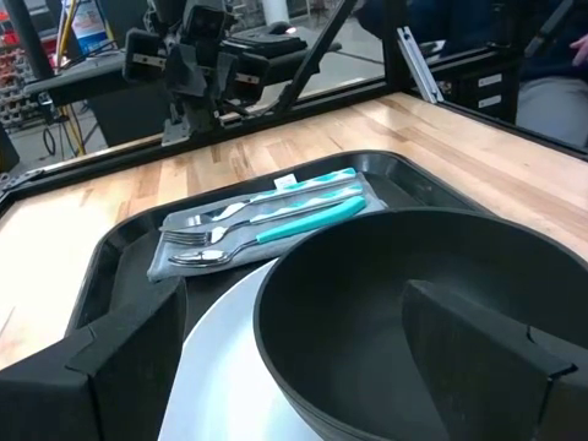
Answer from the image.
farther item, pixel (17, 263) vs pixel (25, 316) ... pixel (17, 263)
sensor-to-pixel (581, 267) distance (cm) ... 18.7
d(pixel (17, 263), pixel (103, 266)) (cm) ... 16.2
